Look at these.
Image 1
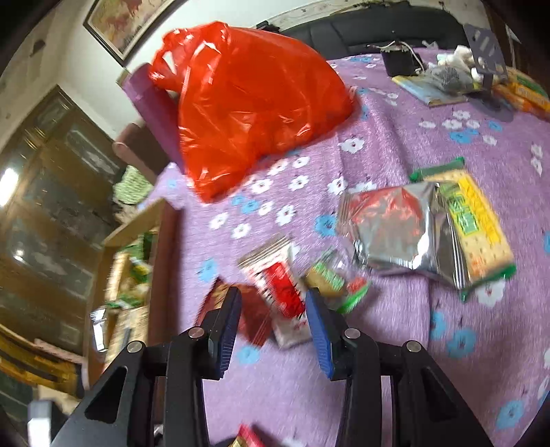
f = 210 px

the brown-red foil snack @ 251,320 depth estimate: 13.8 cm.
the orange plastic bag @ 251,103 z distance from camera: 19.5 cm.
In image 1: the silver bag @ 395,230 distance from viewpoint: 11.1 cm.
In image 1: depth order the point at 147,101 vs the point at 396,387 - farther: The point at 147,101.
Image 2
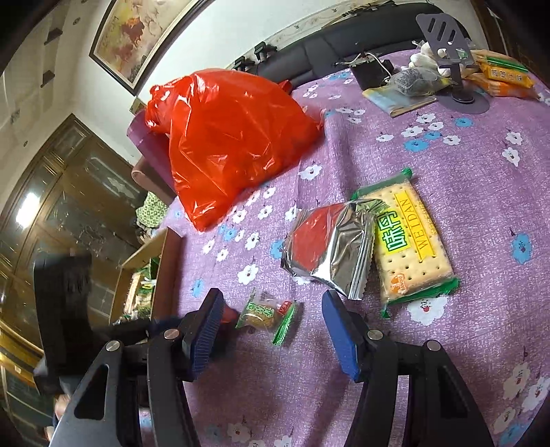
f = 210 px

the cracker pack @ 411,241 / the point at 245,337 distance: 15.7 cm.
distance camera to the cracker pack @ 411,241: 11.4 cm.
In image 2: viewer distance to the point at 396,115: 19.9 cm.
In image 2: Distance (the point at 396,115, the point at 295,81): 120.6 cm.
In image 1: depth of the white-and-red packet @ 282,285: 13.1 cm.
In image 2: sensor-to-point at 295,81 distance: 106.8 cm.
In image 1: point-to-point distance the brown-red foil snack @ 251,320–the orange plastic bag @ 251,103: 21.0 cm.
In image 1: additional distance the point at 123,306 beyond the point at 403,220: 10.4 cm.
